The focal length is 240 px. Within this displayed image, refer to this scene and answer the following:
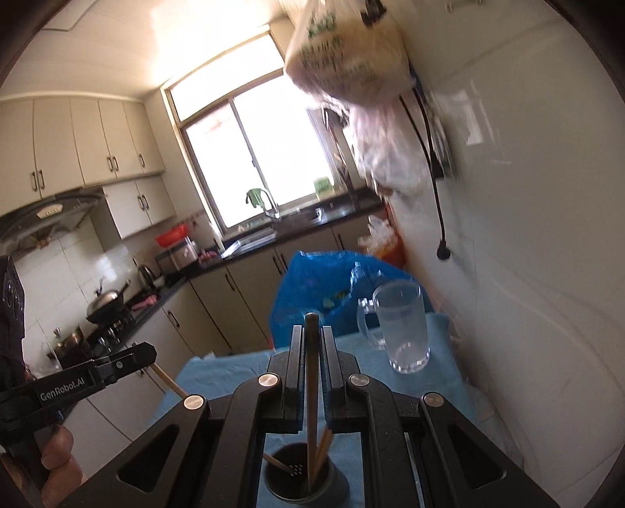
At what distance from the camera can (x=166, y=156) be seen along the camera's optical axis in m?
1.765

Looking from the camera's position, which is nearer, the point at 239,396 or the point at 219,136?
the point at 239,396

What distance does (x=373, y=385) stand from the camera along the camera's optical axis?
73mm

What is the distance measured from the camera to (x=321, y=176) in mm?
1859

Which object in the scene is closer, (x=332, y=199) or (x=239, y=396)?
(x=239, y=396)

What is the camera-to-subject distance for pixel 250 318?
5.607 ft

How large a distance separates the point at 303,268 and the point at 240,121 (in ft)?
5.455

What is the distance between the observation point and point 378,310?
35.4 centimetres

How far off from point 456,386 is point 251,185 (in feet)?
6.706

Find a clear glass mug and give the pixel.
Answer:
(402,328)

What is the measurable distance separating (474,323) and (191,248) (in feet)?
5.752

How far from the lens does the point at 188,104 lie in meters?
1.654

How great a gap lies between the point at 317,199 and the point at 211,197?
0.984 m

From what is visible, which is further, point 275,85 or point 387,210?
point 275,85

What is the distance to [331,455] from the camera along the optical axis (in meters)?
0.283

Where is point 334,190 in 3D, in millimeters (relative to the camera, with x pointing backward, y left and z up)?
(-1858, -215, 649)

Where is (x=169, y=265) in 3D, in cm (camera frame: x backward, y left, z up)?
(-154.5, 101.6, 3.5)

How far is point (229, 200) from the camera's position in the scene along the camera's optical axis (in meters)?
2.039
